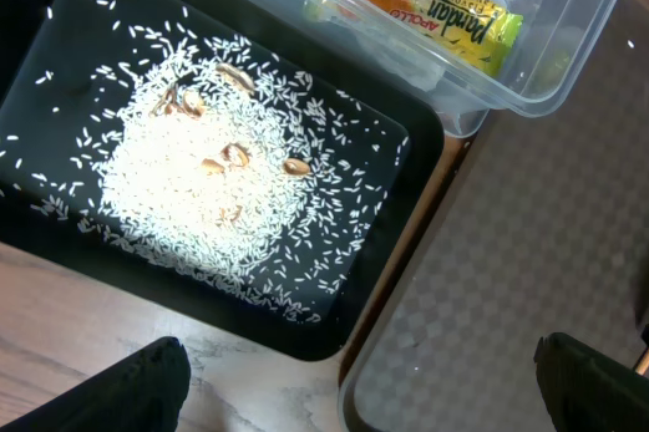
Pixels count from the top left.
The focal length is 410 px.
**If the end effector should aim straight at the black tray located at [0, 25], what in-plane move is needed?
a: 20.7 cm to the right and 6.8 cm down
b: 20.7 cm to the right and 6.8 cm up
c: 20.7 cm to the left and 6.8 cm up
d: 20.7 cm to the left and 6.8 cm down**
c: 20.7 cm to the left and 6.8 cm up

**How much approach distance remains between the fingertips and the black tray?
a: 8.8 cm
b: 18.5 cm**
b: 18.5 cm

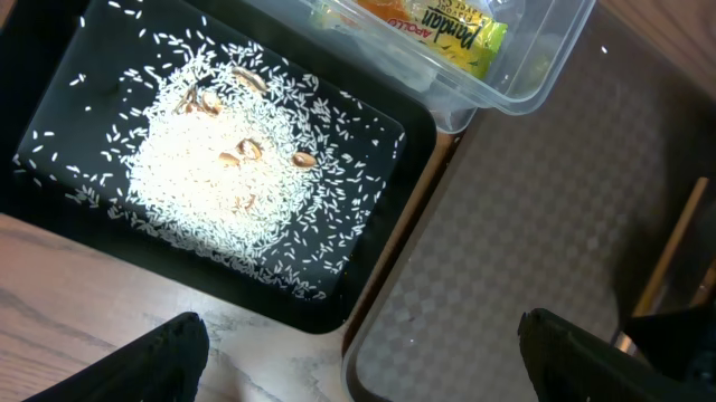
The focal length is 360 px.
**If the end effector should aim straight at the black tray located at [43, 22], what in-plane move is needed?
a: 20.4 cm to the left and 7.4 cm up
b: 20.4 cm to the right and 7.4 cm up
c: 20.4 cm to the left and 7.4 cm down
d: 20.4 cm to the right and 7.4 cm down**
a: 20.4 cm to the left and 7.4 cm up

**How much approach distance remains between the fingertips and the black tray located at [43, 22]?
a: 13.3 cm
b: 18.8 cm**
b: 18.8 cm

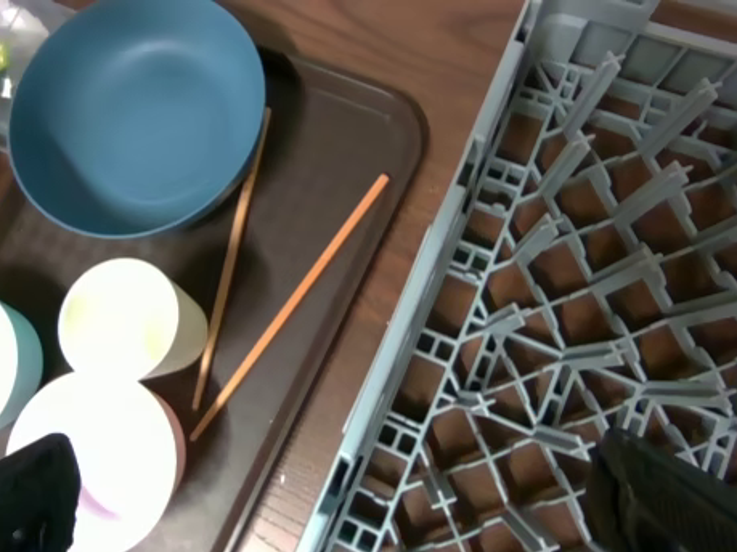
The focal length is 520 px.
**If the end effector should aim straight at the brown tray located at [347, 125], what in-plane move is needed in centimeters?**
1.4 cm to the right and 1.6 cm up.

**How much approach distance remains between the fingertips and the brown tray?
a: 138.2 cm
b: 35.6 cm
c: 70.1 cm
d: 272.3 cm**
b: 35.6 cm

